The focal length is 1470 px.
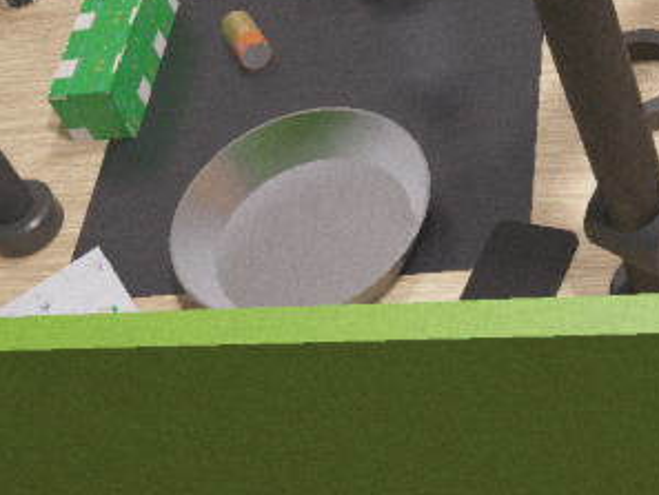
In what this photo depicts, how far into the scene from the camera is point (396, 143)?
132.0 cm

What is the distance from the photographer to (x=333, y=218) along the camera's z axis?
1326 millimetres

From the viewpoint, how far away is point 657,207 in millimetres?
1032

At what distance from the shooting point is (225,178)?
4.487ft

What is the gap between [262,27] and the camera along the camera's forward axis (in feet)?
5.02

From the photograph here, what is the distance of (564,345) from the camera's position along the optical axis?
63.0 cm

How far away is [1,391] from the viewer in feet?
2.49

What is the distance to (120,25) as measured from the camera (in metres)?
1.49
